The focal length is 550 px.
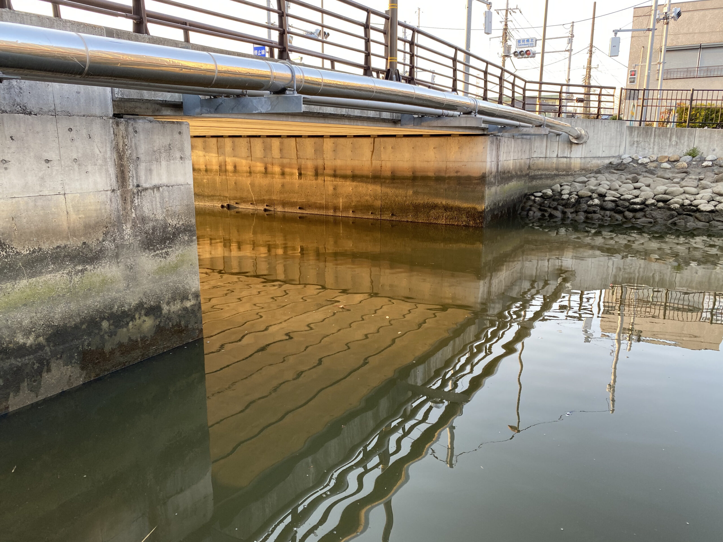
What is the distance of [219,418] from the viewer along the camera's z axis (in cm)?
502

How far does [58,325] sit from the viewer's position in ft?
16.7

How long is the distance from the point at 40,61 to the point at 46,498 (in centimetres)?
301

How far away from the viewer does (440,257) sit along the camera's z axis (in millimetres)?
11633

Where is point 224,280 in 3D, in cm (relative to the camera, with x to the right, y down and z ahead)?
(-243, 17, 983)

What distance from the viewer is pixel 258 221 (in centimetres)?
1636

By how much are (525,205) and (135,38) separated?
47.9ft

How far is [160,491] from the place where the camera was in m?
4.07

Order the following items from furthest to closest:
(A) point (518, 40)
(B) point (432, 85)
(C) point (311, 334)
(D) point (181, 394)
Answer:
(A) point (518, 40), (B) point (432, 85), (C) point (311, 334), (D) point (181, 394)

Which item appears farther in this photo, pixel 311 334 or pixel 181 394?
pixel 311 334

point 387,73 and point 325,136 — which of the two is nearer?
point 387,73

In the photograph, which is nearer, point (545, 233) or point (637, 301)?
point (637, 301)

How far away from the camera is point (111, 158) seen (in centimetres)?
545

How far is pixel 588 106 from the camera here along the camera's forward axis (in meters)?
21.3

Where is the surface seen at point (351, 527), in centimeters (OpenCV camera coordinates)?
(-6, 167, 359)

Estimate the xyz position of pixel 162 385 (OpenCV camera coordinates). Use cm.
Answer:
(-204, 117, 565)

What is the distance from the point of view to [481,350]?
6664mm

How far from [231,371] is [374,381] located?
157 centimetres

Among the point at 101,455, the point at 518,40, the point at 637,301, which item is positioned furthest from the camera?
the point at 518,40

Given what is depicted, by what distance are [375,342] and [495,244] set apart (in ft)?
23.1

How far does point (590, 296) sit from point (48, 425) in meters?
7.75

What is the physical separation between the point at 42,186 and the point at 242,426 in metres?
2.77

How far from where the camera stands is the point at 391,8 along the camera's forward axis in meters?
9.26
